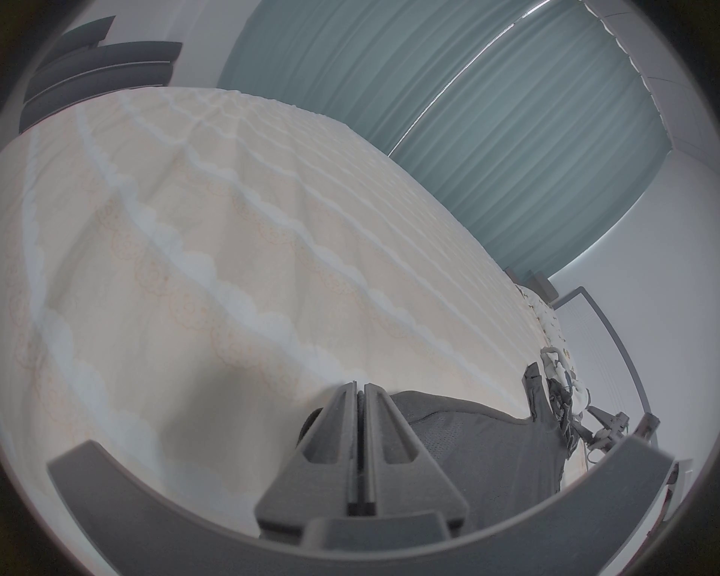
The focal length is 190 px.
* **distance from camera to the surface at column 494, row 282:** 24 in
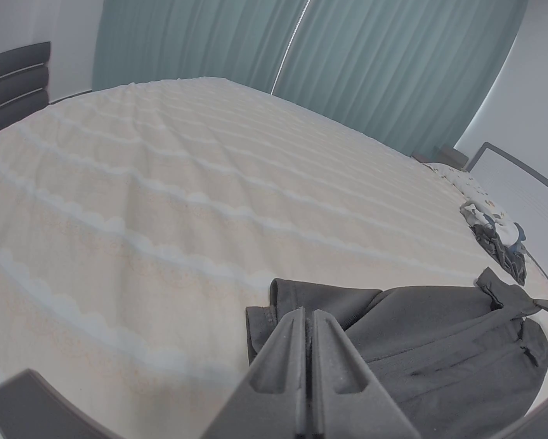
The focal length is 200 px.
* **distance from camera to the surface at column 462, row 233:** 17 in
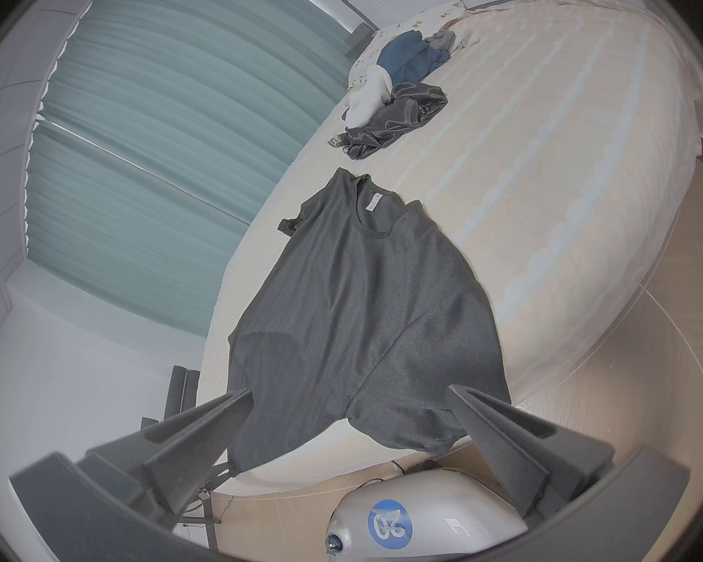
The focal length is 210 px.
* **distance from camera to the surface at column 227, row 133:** 47 in
